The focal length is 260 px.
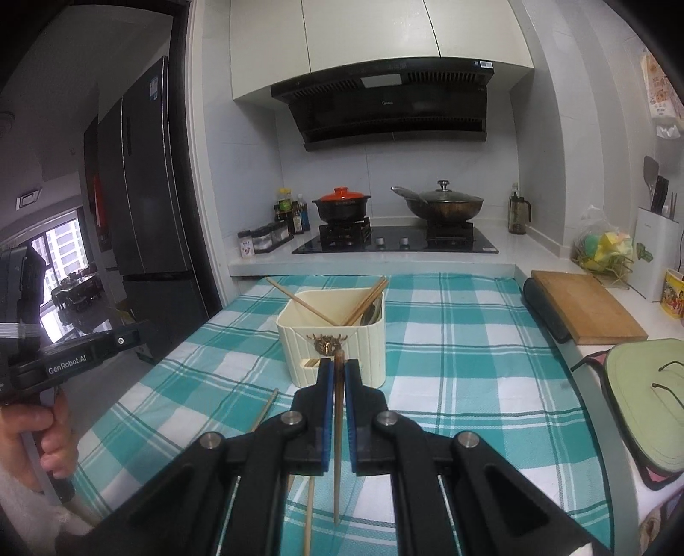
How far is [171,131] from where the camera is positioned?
2.303 feet

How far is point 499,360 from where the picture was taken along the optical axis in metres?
0.396

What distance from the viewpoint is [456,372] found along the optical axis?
0.395m

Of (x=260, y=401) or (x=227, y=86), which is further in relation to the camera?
(x=227, y=86)

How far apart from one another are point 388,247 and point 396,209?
1.476ft

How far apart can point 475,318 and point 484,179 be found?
880mm

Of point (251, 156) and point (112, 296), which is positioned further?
point (112, 296)

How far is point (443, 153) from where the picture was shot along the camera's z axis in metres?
1.040

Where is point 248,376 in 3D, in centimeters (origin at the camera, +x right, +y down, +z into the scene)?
(-16.4, 14.9, 45.3)

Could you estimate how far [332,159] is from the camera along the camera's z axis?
121.6 cm

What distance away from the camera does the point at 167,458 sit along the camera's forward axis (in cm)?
27.7

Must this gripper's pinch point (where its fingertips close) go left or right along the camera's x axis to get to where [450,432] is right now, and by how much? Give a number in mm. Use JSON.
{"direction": "right", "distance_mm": 151}

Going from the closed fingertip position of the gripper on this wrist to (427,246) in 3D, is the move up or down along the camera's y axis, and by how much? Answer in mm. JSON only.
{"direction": "up", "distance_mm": 204}

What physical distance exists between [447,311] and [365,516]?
1.564ft

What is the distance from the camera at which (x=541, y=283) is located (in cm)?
47.0

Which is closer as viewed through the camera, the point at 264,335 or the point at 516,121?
the point at 264,335

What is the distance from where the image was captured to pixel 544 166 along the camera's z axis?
2.195ft

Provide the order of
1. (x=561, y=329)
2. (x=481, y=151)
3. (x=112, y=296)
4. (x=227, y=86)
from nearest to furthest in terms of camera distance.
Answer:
(x=561, y=329)
(x=227, y=86)
(x=481, y=151)
(x=112, y=296)

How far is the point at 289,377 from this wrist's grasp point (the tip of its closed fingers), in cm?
34.1

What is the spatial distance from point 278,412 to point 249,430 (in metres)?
0.056

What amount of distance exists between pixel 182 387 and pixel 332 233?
31.66 inches

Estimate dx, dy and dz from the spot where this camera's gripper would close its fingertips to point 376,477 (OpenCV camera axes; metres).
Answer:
(0.045, 0.179, 0.126)

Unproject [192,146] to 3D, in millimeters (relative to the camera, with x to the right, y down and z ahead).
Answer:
(-513, -528, 716)

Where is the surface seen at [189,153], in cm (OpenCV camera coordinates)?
(-52.8, -50.8, 72.7)

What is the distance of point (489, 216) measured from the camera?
1.097 metres

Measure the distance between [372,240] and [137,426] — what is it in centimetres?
94.8

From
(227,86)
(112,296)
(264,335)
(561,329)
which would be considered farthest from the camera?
(112,296)
